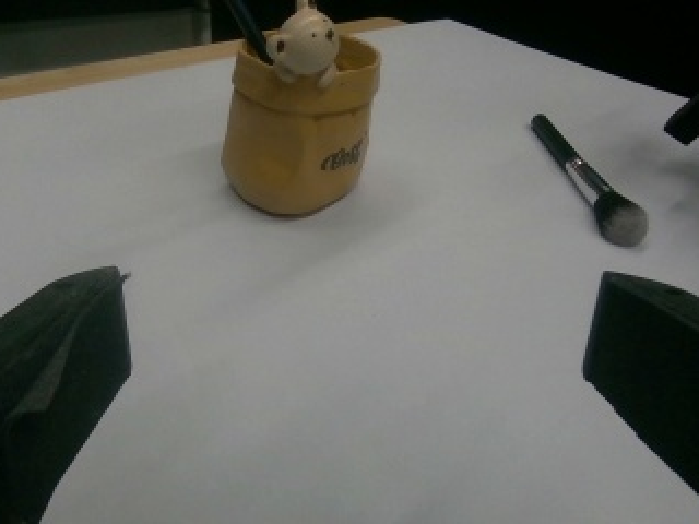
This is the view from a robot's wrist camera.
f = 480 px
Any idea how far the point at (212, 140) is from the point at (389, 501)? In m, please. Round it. Approximately 0.25 meters.
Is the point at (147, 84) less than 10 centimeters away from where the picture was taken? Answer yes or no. No.
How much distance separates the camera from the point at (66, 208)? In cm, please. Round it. Approximately 24 centimeters.
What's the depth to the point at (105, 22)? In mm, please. Approximately 1473 millimeters.
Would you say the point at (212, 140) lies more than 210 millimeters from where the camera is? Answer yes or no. Yes.
